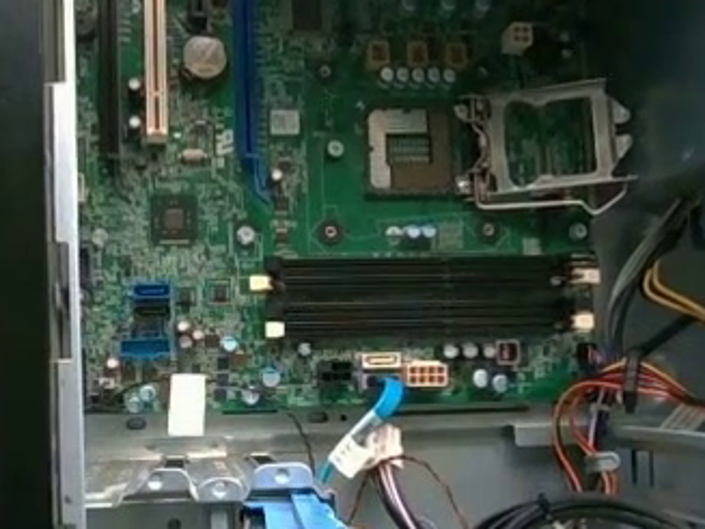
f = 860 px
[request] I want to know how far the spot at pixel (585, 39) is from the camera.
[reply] about 43.9 cm
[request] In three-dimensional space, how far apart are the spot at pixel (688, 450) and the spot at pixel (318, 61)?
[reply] about 23.4 cm
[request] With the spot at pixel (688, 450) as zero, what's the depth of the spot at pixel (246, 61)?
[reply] about 5.7 cm
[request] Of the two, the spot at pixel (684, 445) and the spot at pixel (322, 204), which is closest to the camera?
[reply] the spot at pixel (684, 445)
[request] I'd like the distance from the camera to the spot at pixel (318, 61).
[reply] about 41.3 cm
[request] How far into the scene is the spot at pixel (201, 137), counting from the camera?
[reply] about 39.7 cm
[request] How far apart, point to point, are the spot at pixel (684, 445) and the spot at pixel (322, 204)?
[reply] about 18.5 cm
